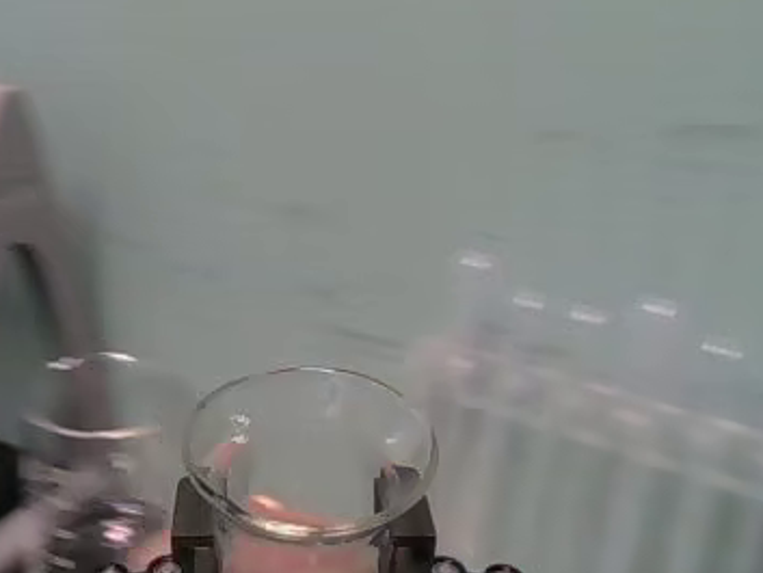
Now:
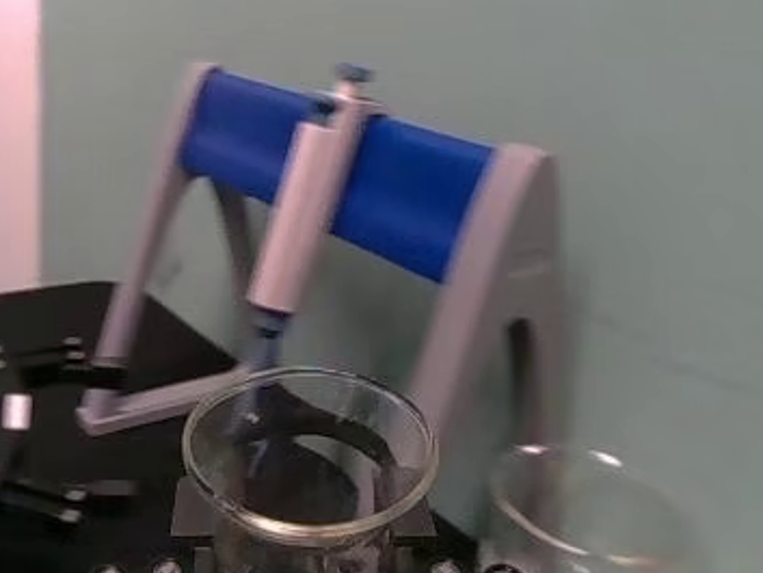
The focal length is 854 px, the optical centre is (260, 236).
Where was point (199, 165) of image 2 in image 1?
out of view
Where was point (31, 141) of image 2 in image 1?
out of view
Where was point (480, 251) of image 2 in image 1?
out of view
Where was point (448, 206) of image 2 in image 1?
out of view
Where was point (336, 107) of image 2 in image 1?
out of view
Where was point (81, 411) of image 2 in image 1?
out of view
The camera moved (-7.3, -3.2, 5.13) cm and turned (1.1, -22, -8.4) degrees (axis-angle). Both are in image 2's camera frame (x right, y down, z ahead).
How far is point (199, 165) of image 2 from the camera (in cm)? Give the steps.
In image 1: out of view, so can't triangulate
Depth ≈ 57.3 cm
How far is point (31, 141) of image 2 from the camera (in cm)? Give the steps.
In image 1: out of view, so can't triangulate
Depth ≈ 109.6 cm
